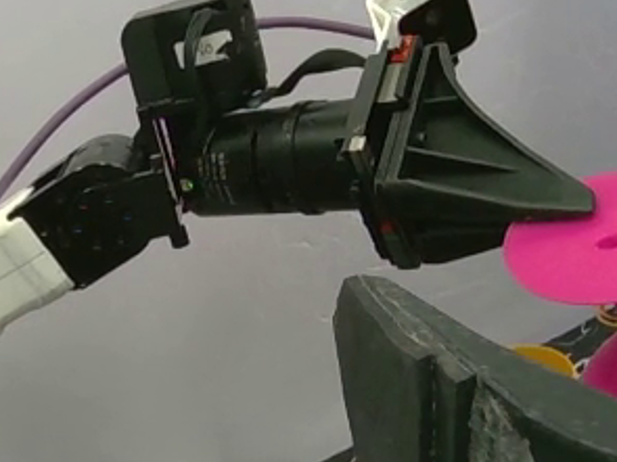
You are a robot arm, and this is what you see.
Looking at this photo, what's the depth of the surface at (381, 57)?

I'd estimate 41 cm.

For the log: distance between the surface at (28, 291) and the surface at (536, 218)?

Estimated: 26 cm.

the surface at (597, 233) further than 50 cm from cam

no

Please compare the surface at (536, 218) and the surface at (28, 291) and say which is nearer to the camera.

The surface at (536, 218) is nearer the lens.

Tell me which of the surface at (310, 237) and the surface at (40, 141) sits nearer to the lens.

The surface at (40, 141), I think.

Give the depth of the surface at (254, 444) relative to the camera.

Close to 89 cm.

